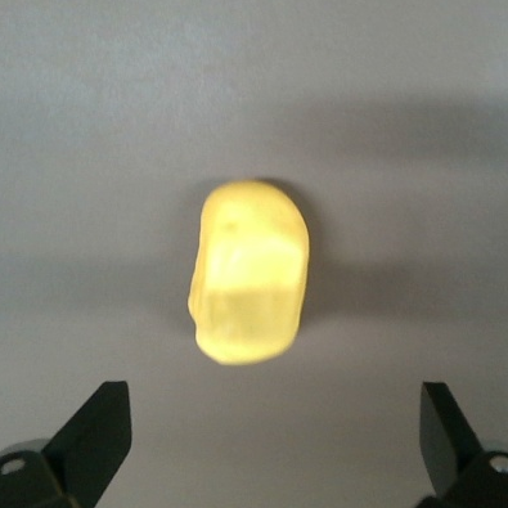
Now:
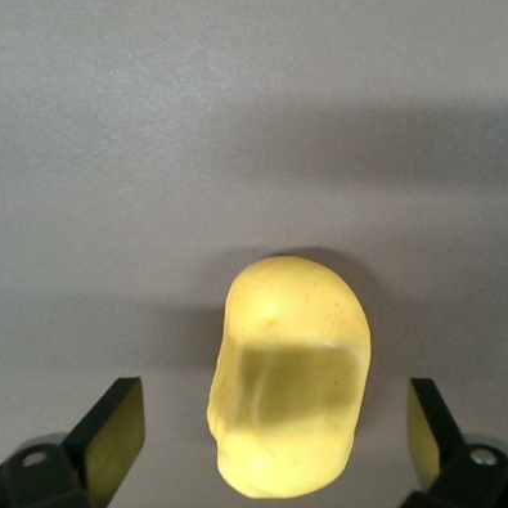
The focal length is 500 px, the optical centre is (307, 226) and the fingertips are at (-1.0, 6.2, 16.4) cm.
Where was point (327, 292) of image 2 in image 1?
[273, 203]
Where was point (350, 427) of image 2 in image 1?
[295, 307]
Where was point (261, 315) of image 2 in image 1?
[227, 221]
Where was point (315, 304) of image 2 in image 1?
[264, 210]
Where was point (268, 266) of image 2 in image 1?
[229, 186]
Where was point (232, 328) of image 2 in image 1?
[205, 233]
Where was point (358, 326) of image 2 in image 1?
[297, 228]
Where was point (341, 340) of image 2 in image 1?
[285, 238]
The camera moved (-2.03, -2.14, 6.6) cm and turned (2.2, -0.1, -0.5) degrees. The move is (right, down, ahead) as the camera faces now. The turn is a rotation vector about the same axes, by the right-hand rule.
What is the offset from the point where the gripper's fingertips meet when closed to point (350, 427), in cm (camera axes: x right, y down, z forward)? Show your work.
In image 1: (295, 307)
Lens distortion: small
With the camera's turn undone = (295, 307) rotated by (-2.2, 0.1, 0.5) degrees = (295, 327)
Parallax in y = 327 − 427 = -100 px
Pixels from centre = 327 − 226 = 101 px
Depth = (focal length × move down − pixels from centre × move ahead) ÷ parallax = (500 × (-2.14) − 101 × 6.6) ÷ (-100) = (-1070 − 666.6) ÷ (-100) = -1736.6 ÷ (-100) = 17.4 cm
Right of the camera = (x − centre x) × depth ÷ focal length = (350 − 307) × 17.4 ÷ 500 = 1.5 cm
Down from the camera = (y − centre y) × depth ÷ focal length = (427 − 226) × 17.4 ÷ 500 = 7.0 cm
From the fingertips = (right, down, depth) − fingertips = (1.5, 7.0, 17.4) − (-1.0, 6.2, 16.4) = (2.5, 0.8, 1.0) cm
Between the fingers? maybe
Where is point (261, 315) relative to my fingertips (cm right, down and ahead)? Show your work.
In image 1: (227, 221)
Lens distortion: small
With the camera's turn undone = (227, 221) rotated by (-2.2, 0.1, 0.5) degrees = (228, 240)
Parallax in y = 240 − 315 = -75 px
Pixels from centre = 240 − 226 = 14 px
Depth = (focal length × move down − pixels from centre × move ahead) ÷ parallax = (500 × (-2.14) − 14 × 6.6) ÷ (-75) = (-1070 − 92.4) ÷ (-75) = -1162.4 ÷ (-75) = 15.5 cm
Right of the camera = (x − centre x) × depth ÷ focal length = (261 − 307) × 15.5 ÷ 500 = -1.4 cm
Down from the camera = (y − centre y) × depth ÷ focal length = (315 − 226) × 15.5 ÷ 500 = 2.8 cm
From the fingertips = (right, down, depth) − fingertips = (-1.4, 2.8, 15.5) − (-1.0, 6.2, 16.4) = (-0.4, -3.4, -0.9) cm
Between the fingers? no
